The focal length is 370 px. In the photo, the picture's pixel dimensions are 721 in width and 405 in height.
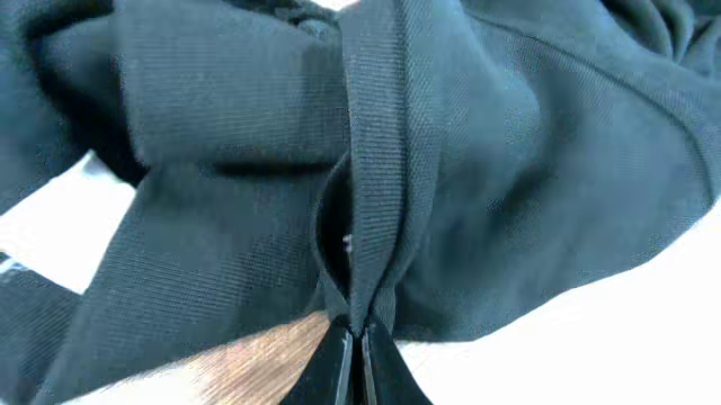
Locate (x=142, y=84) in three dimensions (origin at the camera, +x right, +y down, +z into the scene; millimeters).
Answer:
(-46, -25, 76)

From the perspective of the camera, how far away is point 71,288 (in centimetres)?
8.6

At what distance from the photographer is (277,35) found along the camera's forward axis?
0.313 ft

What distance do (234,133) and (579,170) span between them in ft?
0.33

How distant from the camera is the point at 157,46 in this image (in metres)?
0.08

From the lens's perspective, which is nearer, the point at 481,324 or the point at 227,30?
the point at 227,30

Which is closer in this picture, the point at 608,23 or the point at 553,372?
the point at 608,23

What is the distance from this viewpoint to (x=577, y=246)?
0.389 ft

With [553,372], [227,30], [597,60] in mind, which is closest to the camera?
[227,30]

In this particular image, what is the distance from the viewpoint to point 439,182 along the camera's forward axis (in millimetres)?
102

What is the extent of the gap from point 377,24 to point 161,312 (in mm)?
89

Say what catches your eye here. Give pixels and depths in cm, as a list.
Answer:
- shirt (227, 125): 8.7 cm

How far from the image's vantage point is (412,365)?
13.1cm

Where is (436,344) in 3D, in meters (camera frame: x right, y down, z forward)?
(0.028, 0.053, 0.136)

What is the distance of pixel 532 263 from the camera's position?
0.385 feet

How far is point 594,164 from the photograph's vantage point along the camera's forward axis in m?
0.11

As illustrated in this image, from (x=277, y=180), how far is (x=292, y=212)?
0.01 metres

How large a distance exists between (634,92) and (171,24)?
0.419ft
